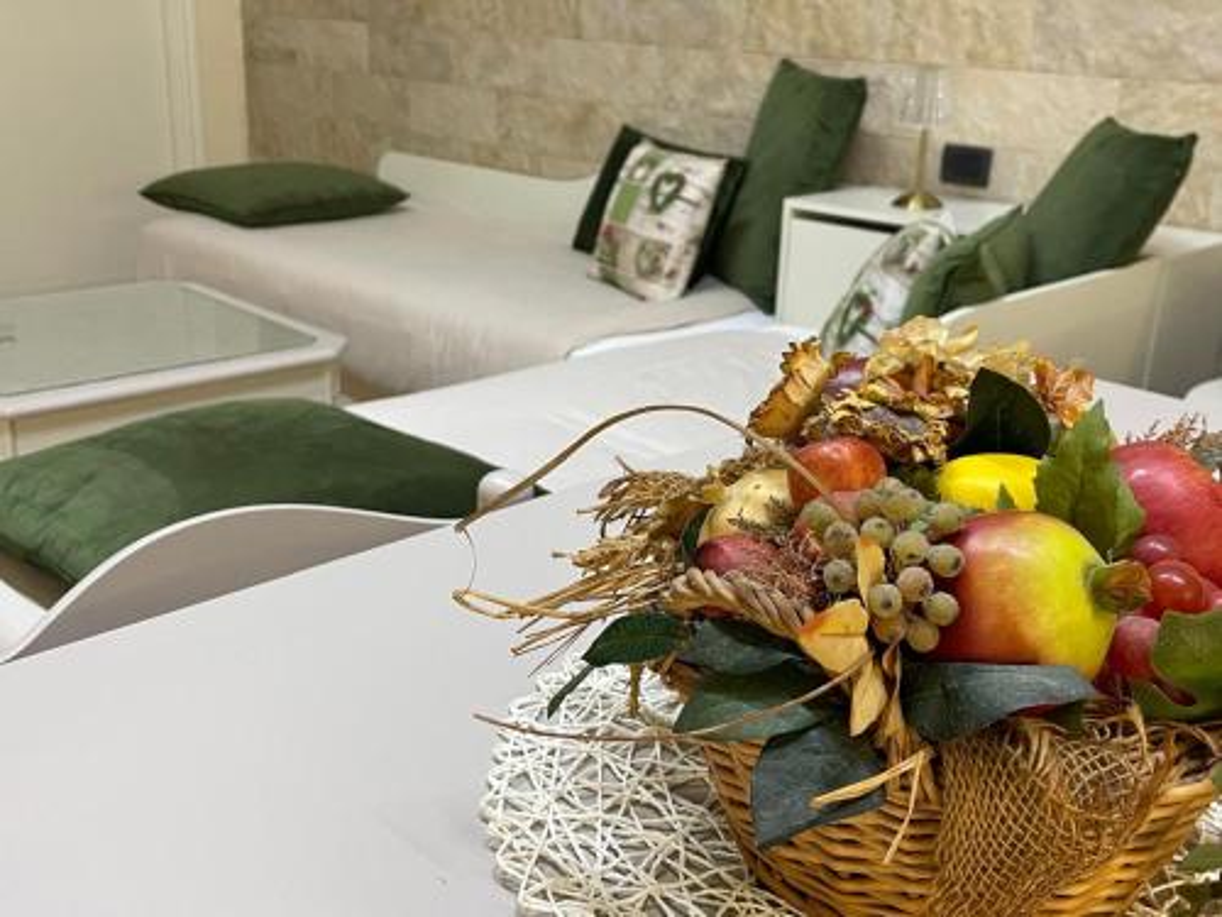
**Tell me the distance from the camera to the patterned pillow at pixel (x=656, y=221). (in meters)**
4.84m

**Along whichever side is longest, how long is the white side table at pixel (x=849, y=243) (meters)?**
0.52m

**How long is the patterned pillow at pixel (x=656, y=221) at its longest point (meters)?**
0.33m

**How far away does the white side table at pixel (x=849, y=243) sit from the point where this was shot (meters)?**
4.53m

